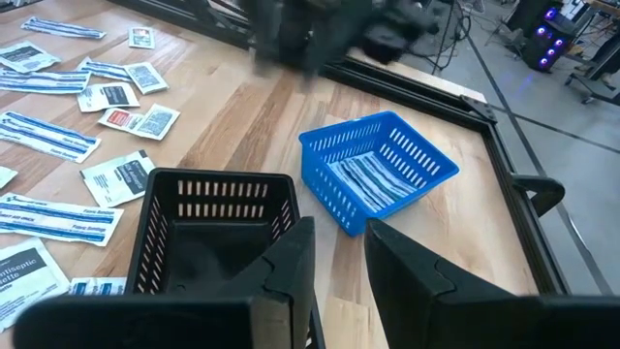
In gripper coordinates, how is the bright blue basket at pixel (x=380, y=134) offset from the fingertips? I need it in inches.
right by 3.1 in, down by 1.5 in, forward by 12.1 in

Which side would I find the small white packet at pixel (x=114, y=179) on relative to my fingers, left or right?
left

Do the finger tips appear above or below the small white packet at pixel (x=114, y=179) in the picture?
below

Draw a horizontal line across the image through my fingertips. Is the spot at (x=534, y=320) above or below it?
below

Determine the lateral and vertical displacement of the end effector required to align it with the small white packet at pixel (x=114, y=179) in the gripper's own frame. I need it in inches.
left by 7.5 in, down by 1.9 in

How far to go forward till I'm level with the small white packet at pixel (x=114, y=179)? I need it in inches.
~6.7 in

